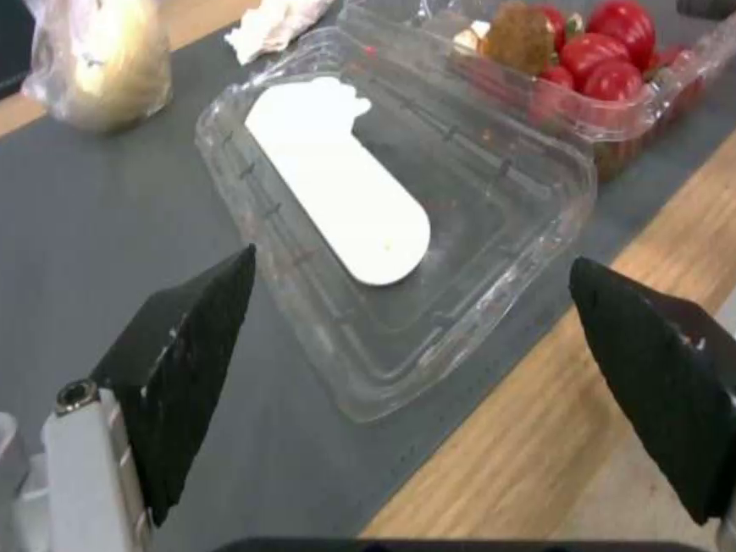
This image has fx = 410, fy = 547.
Operator: Can you tell me which is farther away, the spot at (332,60) or the spot at (359,510)?
Robot: the spot at (332,60)
Operator: how far is it the spot at (332,60) to the spot at (564,56)
Robot: 15.9 centimeters
Operator: Measure how far the spot at (385,187) and the spot at (701,360) are from each other.
Robot: 13.3 centimeters
Operator: Where along the depth axis is the spot at (564,56), counting from the camera?
Robot: 18.0 centimeters
Operator: I'd like to know the distance between the spot at (170,190) and the spot at (691,358).
Robot: 23.7 centimeters
